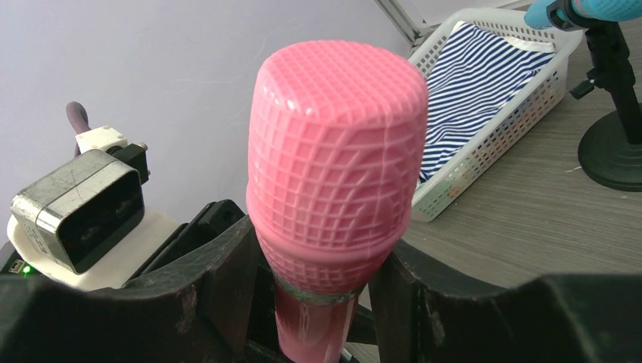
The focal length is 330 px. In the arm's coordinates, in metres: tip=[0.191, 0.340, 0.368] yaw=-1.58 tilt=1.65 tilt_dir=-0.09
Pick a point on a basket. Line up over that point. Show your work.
Basket: pixel (542, 94)
Spot straight below the gripper: below the image
Gap right in the image ≈ 0.145 m
Gap up in the image ≈ 0.292 m
Image right, in the arm's axes = (cos(yaw), sin(yaw)) = (cos(-1.58), sin(-1.58)) = (-0.009, -1.000)
Image up, in the arm's axes = (-sin(yaw), cos(yaw)) = (1.000, -0.009)
Move = gap right × image right + gap up × image up = 0.145 × (-0.009, -1.000) + 0.292 × (1.000, -0.009) = (0.291, -0.148) m
Goal = tip + move = (0.191, 0.340) + (0.291, -0.148) = (0.482, 0.192) m
Distance to move = √(0.291² + (-0.148)²) = 0.326 m
Already lined up (within 0.02 m)? 0.326 ≥ 0.02, so no
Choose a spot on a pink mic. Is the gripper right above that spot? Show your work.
Pink mic: pixel (340, 103)
Spot straight below the gripper: below the image
Gap right in the image ≈ 0.064 m
Gap up in the image ≈ -0.035 m (measured parallel to the ground, though from here the point appears above the landing spot)
Image right, in the arm's axes = (cos(yaw), sin(yaw)) = (cos(-1.58), sin(-1.58)) = (-0.009, -1.000)
Image up, in the arm's axes = (-sin(yaw), cos(yaw)) = (1.000, -0.009)
Move = gap right × image right + gap up × image up = 0.064 × (-0.009, -1.000) + (-0.035) × (1.000, -0.009) = (-0.036, -0.064) m
Goal = tip + move = (0.191, 0.340) + (-0.036, -0.064) = (0.155, 0.276) m
Distance to move = √((-0.036)² + (-0.064)²) = 0.073 m
Lined up (within 0.02 m)? 0.073 ≥ 0.02, so no
